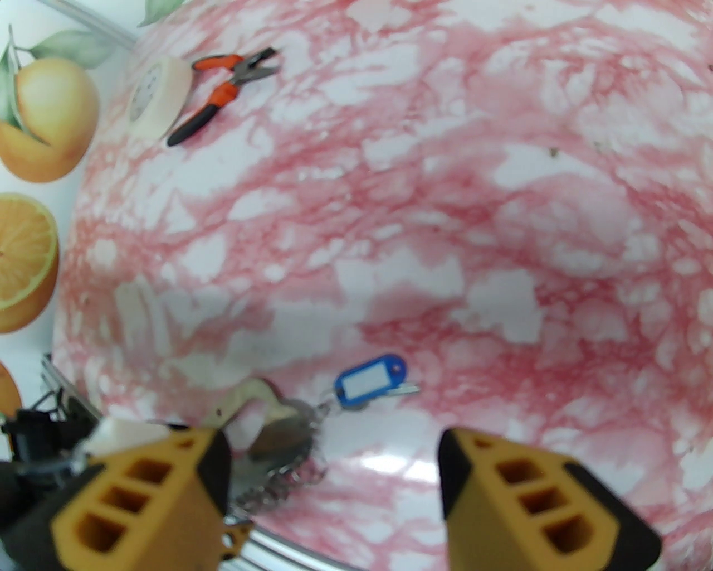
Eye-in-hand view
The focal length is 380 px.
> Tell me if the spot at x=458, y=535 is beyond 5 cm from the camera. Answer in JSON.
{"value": true}
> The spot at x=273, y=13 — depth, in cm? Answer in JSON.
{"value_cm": 35.0}
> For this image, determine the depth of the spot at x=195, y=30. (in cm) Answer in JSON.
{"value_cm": 44.3}
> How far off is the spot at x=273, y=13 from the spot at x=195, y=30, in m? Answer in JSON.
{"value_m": 0.180}
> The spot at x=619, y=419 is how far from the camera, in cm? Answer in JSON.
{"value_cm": 14.2}
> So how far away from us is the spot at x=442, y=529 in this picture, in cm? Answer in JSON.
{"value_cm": 17.8}
